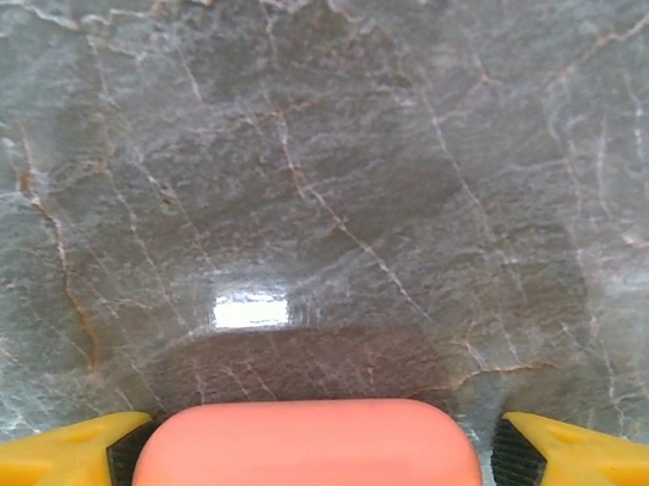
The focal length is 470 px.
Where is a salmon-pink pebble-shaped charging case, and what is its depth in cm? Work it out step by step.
Position in the image: (373, 473)
Edge pixels: (135, 473), (479, 473)
Size in pixels = 479 − 135 = 344 px
True size ≈ 5.6 cm
Distance = focal length × true size / size in pixels = 470 × 5.6 / 344 = 7.7 cm
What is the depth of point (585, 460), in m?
0.07
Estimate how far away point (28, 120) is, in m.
0.06
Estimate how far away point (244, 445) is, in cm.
7.5
